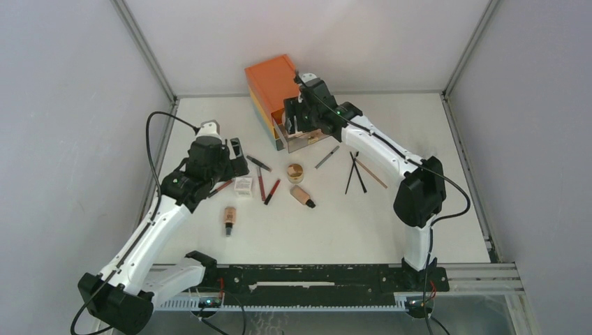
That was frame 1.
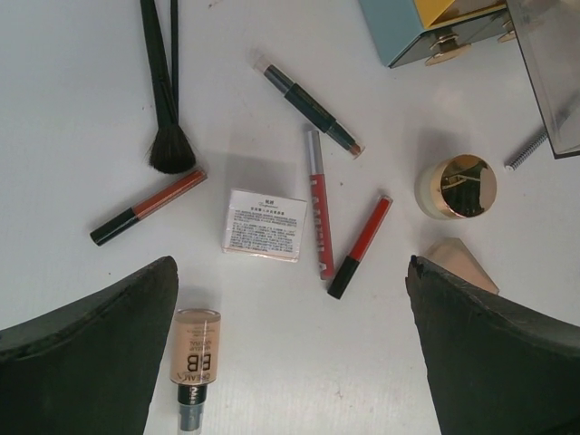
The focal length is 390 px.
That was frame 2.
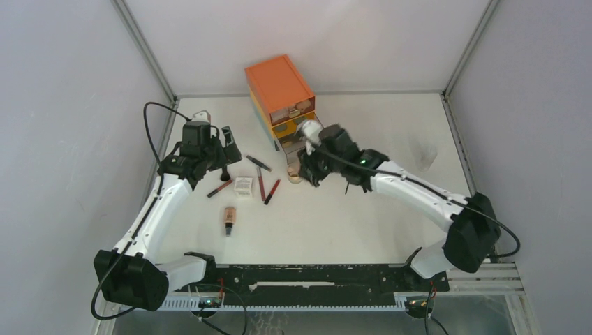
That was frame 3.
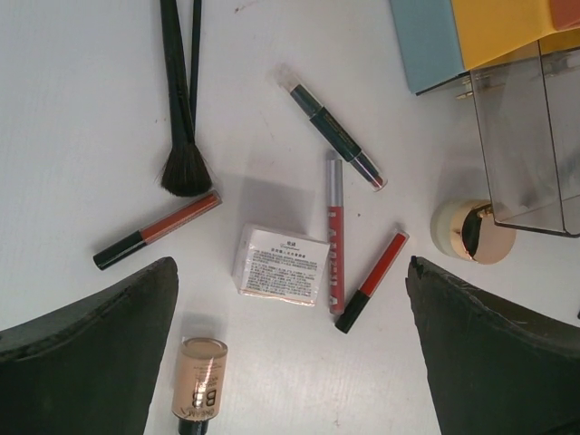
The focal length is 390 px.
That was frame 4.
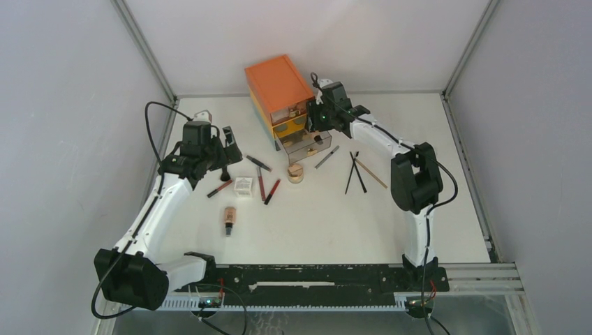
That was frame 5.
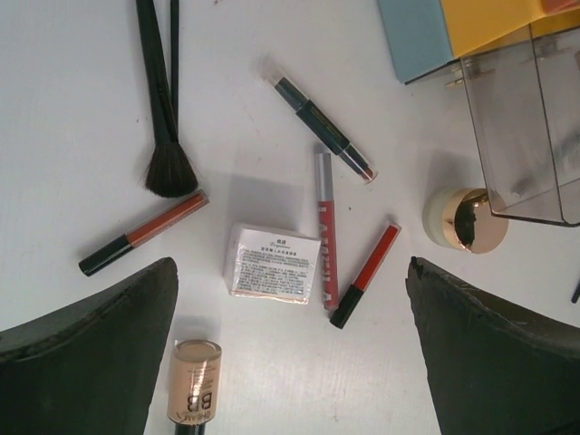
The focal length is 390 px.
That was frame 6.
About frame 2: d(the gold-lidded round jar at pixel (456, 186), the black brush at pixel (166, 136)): 24.8 centimetres
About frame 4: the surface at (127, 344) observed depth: 10.6 centimetres
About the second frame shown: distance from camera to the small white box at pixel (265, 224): 29.0 centimetres
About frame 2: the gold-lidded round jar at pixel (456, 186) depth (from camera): 33.2 centimetres
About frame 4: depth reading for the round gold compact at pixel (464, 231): 32.3 centimetres
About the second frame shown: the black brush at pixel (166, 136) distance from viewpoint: 32.2 centimetres
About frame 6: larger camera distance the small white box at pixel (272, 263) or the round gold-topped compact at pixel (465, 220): the round gold-topped compact
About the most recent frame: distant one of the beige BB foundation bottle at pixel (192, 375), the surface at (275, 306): the surface at (275, 306)
